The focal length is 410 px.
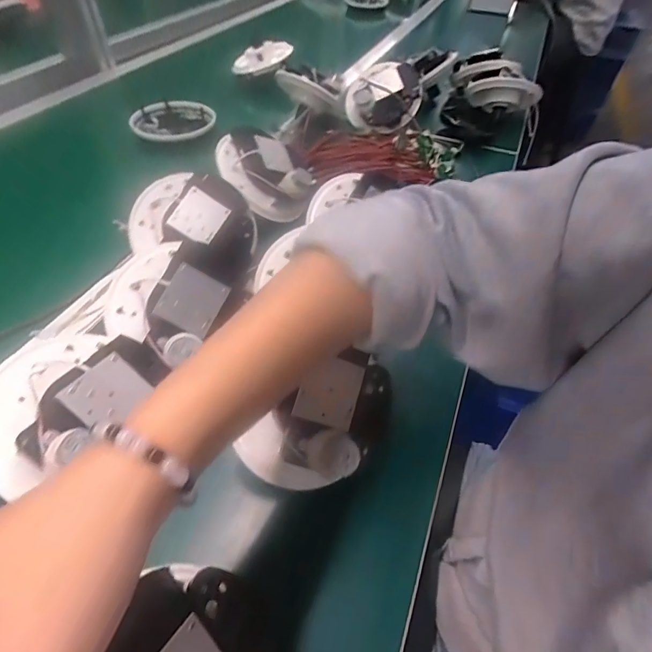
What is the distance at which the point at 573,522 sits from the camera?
0.273 metres

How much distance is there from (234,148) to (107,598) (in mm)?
476

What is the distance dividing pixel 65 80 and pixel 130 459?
1066 millimetres

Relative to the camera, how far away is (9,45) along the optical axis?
3.278 ft

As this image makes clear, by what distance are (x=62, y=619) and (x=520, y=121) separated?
0.871m

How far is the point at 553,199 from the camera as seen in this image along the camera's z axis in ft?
0.642

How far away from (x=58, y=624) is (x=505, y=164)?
76.2 centimetres

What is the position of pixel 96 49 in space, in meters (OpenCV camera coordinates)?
(-0.464, -0.558, 0.820)

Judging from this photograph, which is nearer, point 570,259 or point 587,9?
point 570,259

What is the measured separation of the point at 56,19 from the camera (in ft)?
2.595

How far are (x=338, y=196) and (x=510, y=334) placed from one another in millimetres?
272

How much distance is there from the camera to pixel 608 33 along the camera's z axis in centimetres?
157.9

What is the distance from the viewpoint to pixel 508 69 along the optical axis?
661 millimetres

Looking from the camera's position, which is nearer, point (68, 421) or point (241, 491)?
point (68, 421)

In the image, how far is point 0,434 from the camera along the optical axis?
0.252 metres

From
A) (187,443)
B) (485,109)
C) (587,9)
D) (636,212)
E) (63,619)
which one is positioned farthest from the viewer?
(587,9)

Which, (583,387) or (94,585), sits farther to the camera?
(583,387)

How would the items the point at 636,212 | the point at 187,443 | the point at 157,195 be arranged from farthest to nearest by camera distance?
the point at 157,195 → the point at 636,212 → the point at 187,443

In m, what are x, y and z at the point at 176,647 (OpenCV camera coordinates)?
(-0.069, 0.148, 0.187)

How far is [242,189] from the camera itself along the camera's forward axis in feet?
1.554

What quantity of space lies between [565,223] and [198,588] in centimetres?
26.2

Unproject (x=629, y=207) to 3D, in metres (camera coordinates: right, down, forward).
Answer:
(0.134, -0.052, 0.179)

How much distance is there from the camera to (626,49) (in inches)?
70.00
